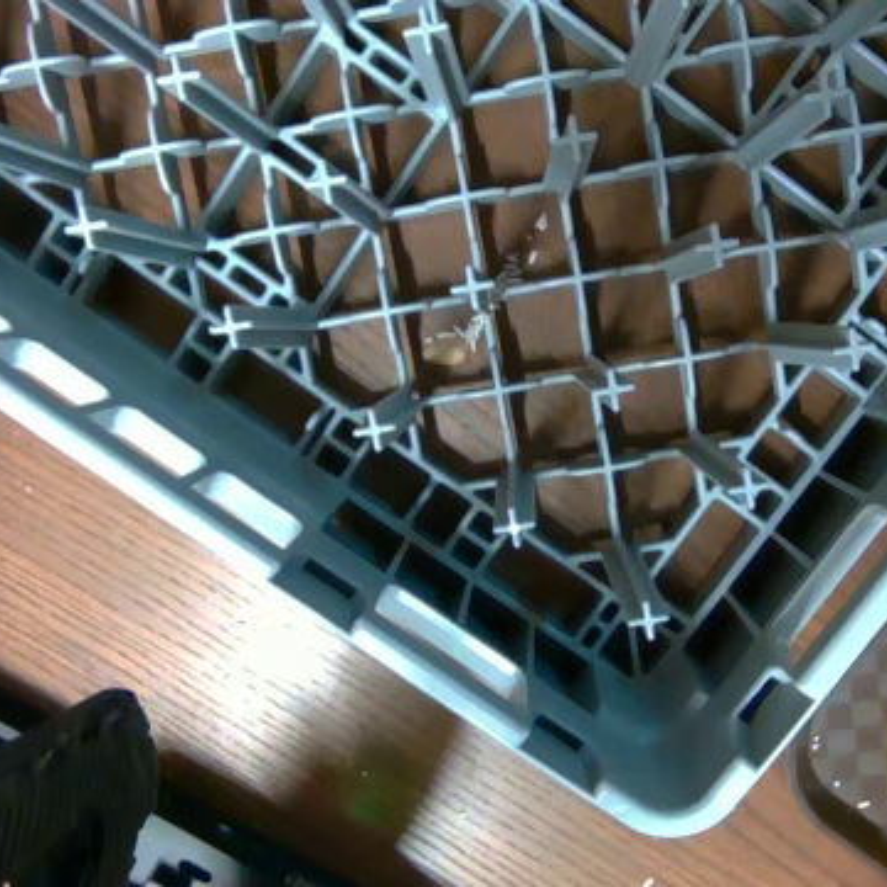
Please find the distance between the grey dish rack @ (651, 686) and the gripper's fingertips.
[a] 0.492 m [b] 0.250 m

[b] 0.250 m

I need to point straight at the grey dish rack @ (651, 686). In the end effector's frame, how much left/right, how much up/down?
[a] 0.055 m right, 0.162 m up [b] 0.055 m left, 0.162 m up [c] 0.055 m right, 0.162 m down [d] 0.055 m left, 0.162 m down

[c] 0.055 m right, 0.162 m down

